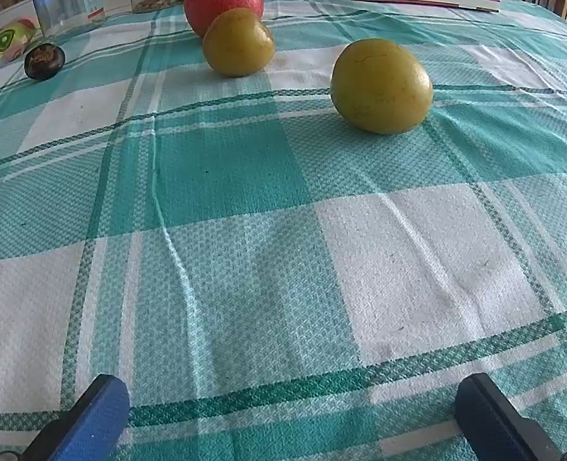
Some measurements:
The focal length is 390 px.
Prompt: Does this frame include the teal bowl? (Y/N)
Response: N.

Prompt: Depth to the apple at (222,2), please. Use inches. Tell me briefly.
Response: I'd estimate 10.8 inches.

